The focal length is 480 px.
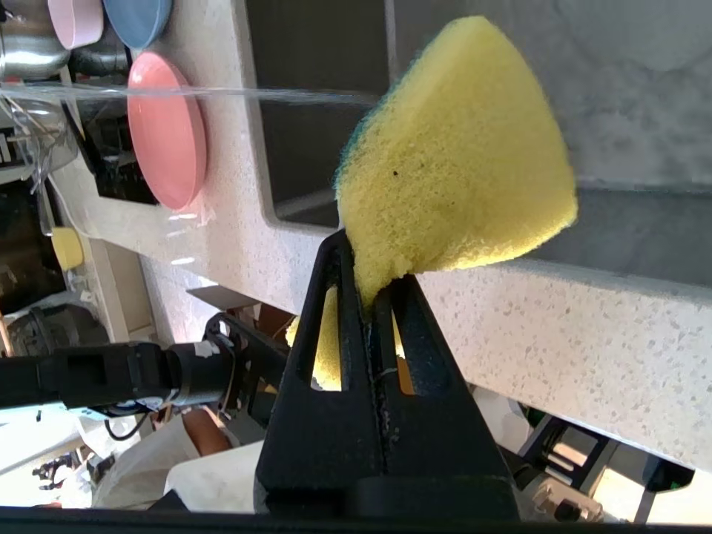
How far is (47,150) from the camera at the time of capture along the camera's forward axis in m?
1.02

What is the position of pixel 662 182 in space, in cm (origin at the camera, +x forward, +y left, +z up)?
(44.7, -27.1, 7.5)

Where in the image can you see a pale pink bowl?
(75,18)

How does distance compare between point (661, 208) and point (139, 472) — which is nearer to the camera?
point (661, 208)

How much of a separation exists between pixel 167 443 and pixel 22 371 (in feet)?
2.62

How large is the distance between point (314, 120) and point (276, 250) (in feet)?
0.54

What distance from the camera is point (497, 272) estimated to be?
339mm

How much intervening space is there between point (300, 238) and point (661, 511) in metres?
0.94

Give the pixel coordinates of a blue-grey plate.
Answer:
[139,16]

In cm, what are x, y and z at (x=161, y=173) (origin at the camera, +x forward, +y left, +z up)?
(65.8, 27.9, 13.4)

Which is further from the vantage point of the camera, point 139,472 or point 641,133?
point 139,472

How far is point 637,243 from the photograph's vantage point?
13.41 inches

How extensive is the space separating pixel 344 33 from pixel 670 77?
339mm

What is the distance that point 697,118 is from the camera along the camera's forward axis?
0.42 meters

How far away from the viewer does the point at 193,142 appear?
22.07 inches

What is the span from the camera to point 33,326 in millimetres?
1210

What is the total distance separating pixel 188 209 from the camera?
676 mm

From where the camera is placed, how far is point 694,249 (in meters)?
0.32
